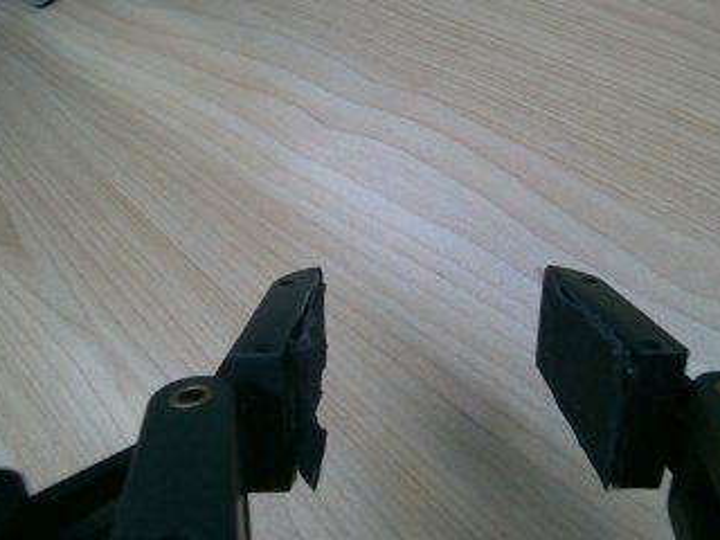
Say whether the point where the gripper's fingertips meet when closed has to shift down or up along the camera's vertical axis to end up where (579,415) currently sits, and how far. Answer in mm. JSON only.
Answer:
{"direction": "down", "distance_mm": 19}

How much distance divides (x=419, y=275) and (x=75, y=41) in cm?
20.5

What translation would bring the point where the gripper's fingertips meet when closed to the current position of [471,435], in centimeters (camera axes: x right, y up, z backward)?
(1.3, -3.7, -1.5)

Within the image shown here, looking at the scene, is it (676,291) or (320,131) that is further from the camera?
(320,131)

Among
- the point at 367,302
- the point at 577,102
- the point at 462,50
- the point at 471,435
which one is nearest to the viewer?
the point at 471,435

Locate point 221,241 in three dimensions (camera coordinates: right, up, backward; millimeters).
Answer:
(-47, 10, -169)

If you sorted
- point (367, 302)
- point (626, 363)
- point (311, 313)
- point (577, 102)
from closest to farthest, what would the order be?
point (626, 363) < point (311, 313) < point (367, 302) < point (577, 102)

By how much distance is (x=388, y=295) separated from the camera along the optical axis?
14.9 centimetres

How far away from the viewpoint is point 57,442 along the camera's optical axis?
147 mm

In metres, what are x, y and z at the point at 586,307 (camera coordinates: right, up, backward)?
(0.039, -0.006, -0.081)

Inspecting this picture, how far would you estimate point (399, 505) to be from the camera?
123 mm

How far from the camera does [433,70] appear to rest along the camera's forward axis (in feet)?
0.62

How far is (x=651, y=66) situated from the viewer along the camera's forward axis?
0.560ft

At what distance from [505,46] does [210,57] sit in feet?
0.41

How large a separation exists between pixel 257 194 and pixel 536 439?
12.0 cm

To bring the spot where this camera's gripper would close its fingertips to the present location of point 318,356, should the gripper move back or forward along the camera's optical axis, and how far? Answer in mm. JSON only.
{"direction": "back", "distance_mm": 23}

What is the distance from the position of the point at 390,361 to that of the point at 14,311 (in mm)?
129

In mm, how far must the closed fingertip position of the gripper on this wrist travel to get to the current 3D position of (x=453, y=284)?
38

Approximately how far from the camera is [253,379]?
0.07 m

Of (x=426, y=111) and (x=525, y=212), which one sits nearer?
(x=525, y=212)

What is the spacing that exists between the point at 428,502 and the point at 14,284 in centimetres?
15.7

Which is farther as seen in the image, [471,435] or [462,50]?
[462,50]

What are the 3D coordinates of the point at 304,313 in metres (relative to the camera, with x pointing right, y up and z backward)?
(-0.009, -0.008, -0.086)

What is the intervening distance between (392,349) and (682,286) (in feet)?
0.28

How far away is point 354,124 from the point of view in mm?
183

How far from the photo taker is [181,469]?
0.179ft

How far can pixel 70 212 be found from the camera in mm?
187
